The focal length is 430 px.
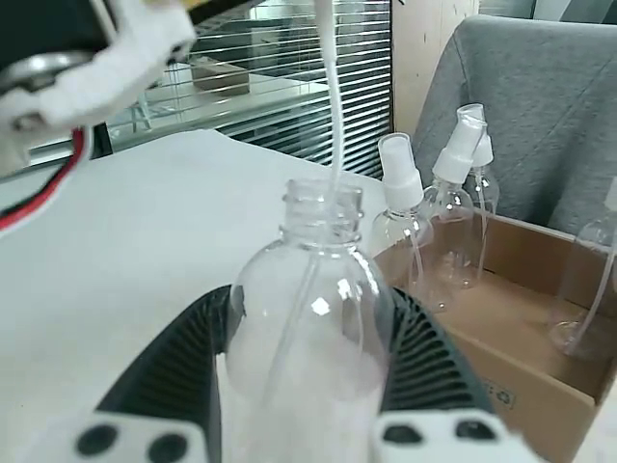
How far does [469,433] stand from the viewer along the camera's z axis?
7.4cm

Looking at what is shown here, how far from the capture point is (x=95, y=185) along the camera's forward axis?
59.7 centimetres

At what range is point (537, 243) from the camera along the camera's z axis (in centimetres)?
34.1

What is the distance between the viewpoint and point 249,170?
2.066 feet

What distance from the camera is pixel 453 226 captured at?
31.2cm

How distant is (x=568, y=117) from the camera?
420 mm

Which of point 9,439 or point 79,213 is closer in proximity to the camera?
point 9,439

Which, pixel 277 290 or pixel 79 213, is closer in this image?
pixel 277 290

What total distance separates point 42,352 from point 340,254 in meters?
0.309

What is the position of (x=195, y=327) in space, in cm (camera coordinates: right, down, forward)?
(-2.9, 2.3, 10.5)

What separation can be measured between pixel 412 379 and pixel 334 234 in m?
0.038

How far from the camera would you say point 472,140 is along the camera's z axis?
0.910 feet

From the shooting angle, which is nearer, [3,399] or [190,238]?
[3,399]

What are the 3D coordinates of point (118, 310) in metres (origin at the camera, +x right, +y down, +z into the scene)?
(-0.165, 0.065, 0.362)

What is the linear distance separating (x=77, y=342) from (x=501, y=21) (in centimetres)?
49.1

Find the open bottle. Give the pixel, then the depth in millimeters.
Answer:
(308, 318), 106 millimeters

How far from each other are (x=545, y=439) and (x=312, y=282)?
0.194m

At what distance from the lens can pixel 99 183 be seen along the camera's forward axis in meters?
0.604
